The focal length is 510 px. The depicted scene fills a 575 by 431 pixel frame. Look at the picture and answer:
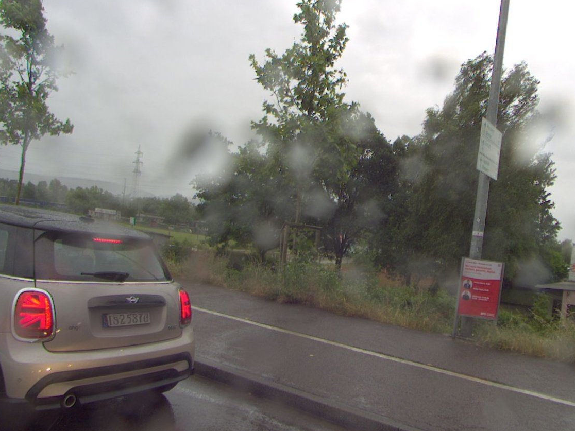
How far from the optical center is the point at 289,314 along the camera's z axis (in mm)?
8453

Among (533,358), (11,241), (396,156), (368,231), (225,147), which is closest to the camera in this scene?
(11,241)

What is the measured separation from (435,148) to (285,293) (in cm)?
2672

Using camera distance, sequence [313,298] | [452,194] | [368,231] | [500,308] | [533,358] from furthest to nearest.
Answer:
[368,231], [452,194], [313,298], [500,308], [533,358]

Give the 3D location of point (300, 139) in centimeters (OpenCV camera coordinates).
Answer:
(31, -156, 1107)

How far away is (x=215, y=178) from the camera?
45132 mm

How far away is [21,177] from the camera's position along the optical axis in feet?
59.0

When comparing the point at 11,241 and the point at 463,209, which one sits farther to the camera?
the point at 463,209

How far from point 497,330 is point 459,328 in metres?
0.59

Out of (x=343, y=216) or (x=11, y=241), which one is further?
(x=343, y=216)

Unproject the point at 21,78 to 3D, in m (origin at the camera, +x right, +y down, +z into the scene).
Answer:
(-8.84, -4.38, 17.95)

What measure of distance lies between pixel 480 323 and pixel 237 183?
36.5m

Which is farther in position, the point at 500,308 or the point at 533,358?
the point at 500,308

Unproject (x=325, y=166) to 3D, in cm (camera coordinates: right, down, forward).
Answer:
(87, -104, 1126)

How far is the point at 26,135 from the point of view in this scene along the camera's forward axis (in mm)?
18123

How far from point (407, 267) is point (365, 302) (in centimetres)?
2963

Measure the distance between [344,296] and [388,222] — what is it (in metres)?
38.3

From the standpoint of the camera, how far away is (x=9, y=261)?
3457mm

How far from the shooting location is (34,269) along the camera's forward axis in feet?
11.3

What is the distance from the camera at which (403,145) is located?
39256 mm

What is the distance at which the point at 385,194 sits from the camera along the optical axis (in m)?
46.2

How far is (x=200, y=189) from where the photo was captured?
1738 inches

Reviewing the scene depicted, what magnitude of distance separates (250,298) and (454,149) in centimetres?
2499
